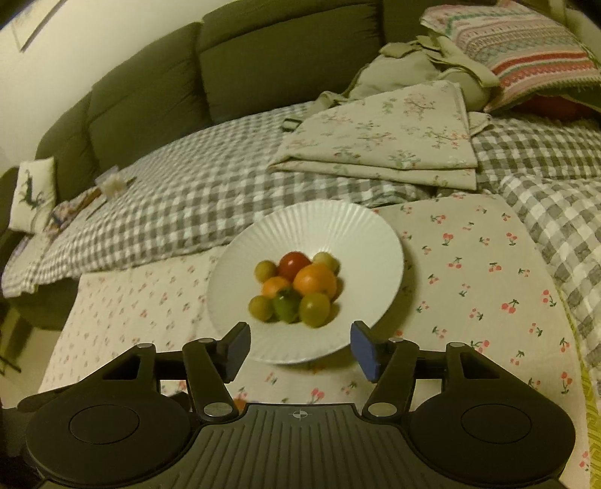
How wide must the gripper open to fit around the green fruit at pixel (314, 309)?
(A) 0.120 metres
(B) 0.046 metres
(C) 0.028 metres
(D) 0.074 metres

(C) 0.028 metres

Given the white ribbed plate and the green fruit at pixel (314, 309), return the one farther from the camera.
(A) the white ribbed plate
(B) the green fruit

(A) the white ribbed plate

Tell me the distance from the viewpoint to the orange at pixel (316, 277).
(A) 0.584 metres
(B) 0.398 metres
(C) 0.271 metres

(C) 0.271 metres

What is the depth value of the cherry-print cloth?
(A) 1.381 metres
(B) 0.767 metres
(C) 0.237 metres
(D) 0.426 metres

(C) 0.237 metres

